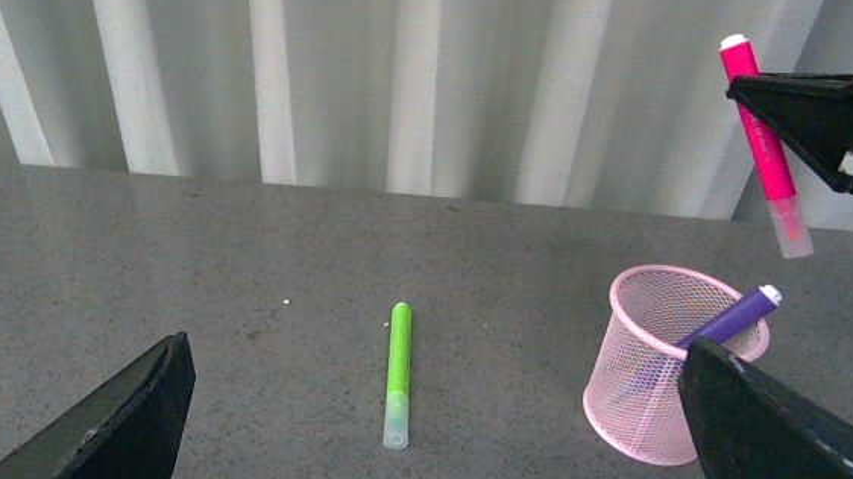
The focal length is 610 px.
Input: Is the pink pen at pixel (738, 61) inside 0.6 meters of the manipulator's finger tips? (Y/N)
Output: Y.
